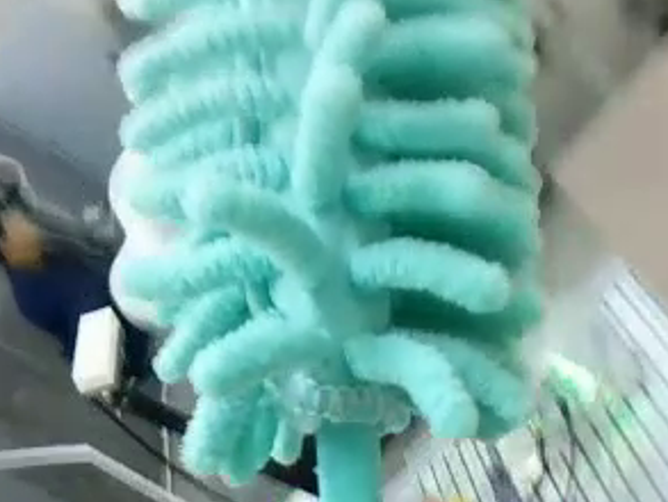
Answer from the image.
what depth is the point at <409, 240> at
(in mm) Answer in a sentence.
Answer: The distance from the camera to the point at <409, 240> is 112 mm.
What's the depth of the point at <571, 418> in this frame in mm? Answer in a sentence.
Answer: The point at <571, 418> appears at a camera distance of 1092 mm.
Tell me if the teal duster at pixel <327, 135> is nearer to the camera than 300 mm. Answer yes or no.
Answer: yes
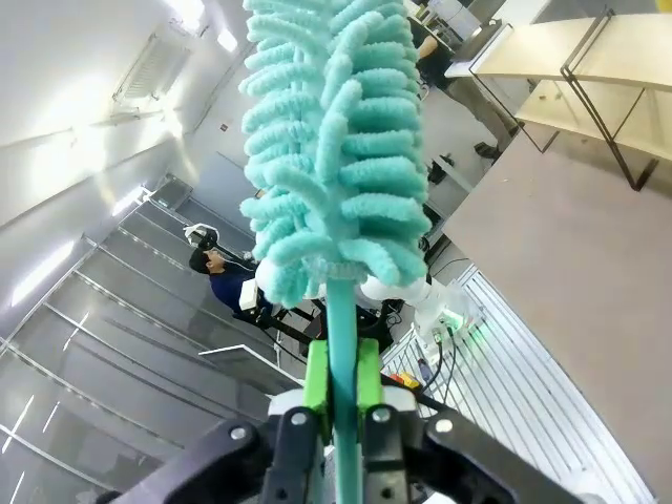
what depth is the teal fluffy duster at pixel <336, 147> at
(in mm) Answer in a sentence.
Answer: The distance from the camera to the teal fluffy duster at pixel <336, 147> is 106 mm.
What's the depth of the shelves at pixel <588, 63> in this frame in mm? Answer in a sentence.
Answer: The shelves at pixel <588, 63> appears at a camera distance of 507 mm.
Tell me if the point at <485, 227> is nearer to the camera than 3000 mm. Answer yes or no.
Answer: yes
